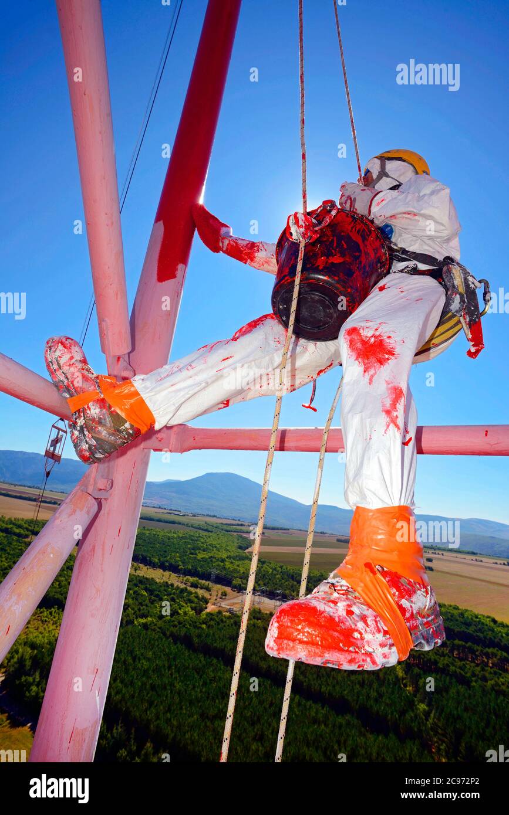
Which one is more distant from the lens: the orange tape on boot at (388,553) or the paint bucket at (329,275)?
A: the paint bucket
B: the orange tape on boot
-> A
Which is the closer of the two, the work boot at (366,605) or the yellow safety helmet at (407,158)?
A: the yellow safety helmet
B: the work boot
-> B
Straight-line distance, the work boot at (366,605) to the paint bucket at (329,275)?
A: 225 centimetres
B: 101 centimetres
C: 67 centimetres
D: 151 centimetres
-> C
